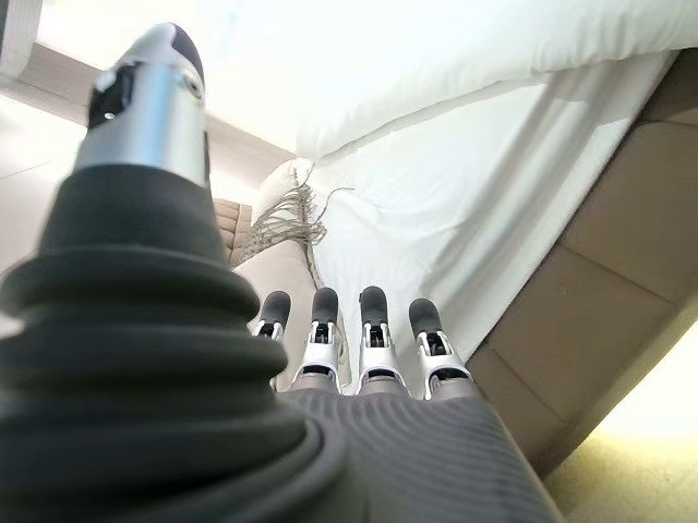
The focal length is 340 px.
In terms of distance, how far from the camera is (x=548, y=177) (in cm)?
51.1

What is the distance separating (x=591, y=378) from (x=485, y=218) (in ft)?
0.821

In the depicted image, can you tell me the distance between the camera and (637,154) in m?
0.483

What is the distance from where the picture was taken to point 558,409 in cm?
48.3

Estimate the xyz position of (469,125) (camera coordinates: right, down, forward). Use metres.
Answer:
(0.244, -0.194, 0.589)

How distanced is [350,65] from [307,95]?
0.335 metres

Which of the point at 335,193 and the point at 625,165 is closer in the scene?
the point at 625,165

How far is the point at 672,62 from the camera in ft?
1.479

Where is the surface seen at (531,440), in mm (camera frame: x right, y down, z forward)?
(293, 287, 499)

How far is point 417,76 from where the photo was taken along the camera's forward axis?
0.654 m

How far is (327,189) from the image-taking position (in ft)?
3.957

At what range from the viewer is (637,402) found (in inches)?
17.55

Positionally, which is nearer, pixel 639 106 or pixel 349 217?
pixel 639 106

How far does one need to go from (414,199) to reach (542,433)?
0.406 metres

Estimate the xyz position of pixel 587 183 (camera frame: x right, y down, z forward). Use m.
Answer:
(0.382, -0.082, 0.512)

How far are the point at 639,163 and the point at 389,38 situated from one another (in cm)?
52.6

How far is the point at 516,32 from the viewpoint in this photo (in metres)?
0.476

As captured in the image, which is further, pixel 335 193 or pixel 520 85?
pixel 335 193

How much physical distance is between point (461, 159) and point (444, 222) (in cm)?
11.1

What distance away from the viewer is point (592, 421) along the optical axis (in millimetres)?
454

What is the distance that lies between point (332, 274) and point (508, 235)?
0.434 metres
